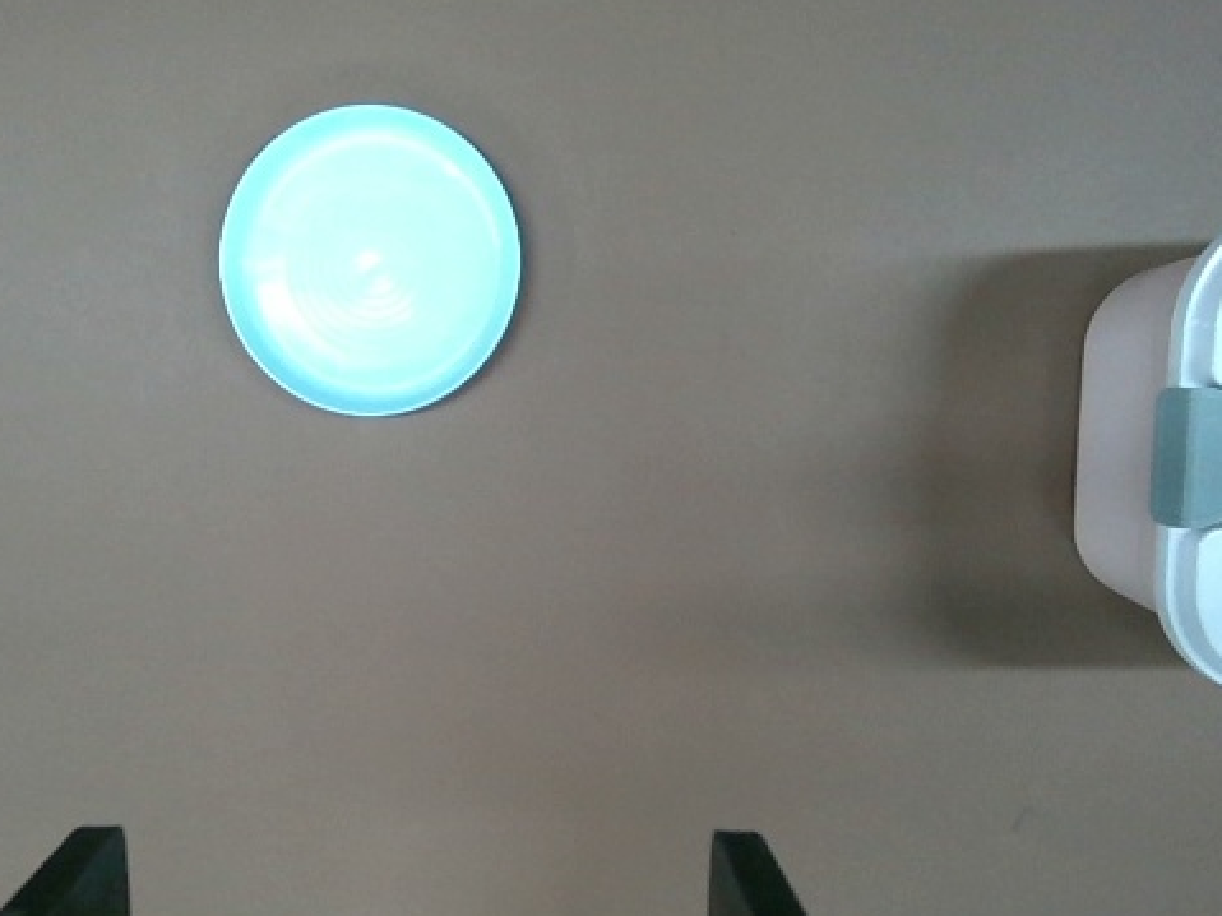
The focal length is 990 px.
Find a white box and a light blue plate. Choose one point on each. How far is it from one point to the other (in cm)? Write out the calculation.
White box: at (1218, 350), depth ≈ 44.5 cm
Light blue plate: at (371, 261), depth ≈ 61.0 cm
Difference across the image ≈ 41.1 cm
Depth difference = 61.0 − 44.5 = 16.5 cm
Distance = √(difference across the image² + depth difference²) = √(41.1² + 16.5²) = 44.3 cm
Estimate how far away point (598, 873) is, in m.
0.67
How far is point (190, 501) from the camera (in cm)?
64.9
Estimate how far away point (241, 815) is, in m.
0.68
